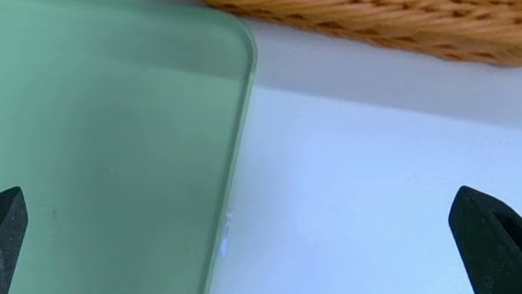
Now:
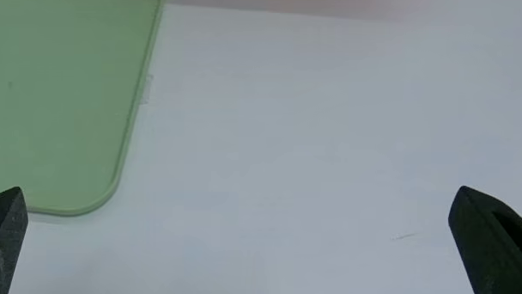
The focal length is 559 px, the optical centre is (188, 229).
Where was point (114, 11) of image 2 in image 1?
[183, 99]
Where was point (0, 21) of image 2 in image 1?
[38, 109]
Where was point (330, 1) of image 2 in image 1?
[472, 90]
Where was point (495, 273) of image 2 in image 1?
on the gripper
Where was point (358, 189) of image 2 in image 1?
out of view
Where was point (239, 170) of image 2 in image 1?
out of view
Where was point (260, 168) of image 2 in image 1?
out of view
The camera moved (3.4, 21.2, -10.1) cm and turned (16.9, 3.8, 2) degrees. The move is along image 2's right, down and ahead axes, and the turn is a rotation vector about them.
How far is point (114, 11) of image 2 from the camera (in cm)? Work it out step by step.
Same point in image 1: (183, 99)
Lens distortion: small
Corrected for the turn = (183, 99) rotated by (-16.9, -3.8, -2) degrees = (145, 267)
Shift in y = 267 − 11 = 256 px
Pixels from centre = 267 − 229 = 38 px
Depth = (focal length × move down − pixels from centre × move ahead) ÷ shift = (559 × 21.2 − 38 × (-10.1)) ÷ 256 = (11850.8 − (-383.8)) ÷ 256 = 12234.6 ÷ 256 = 47.8 cm
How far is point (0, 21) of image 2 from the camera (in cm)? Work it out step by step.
Same point in image 1: (38, 109)
Lens distortion: small
Corrected for the turn = (38, 109) rotated by (-16.9, -3.8, -2) degrees = (-1, 281)
Shift in y = 281 − 21 = 260 px
Pixels from centre = 281 − 229 = 52 px
Depth = (focal length × move down − pixels from centre × move ahead) ÷ shift = (559 × 21.2 − 52 × (-10.1)) ÷ 260 = (11850.8 − (-525.2)) ÷ 260 = 12376 ÷ 260 = 47.6 cm
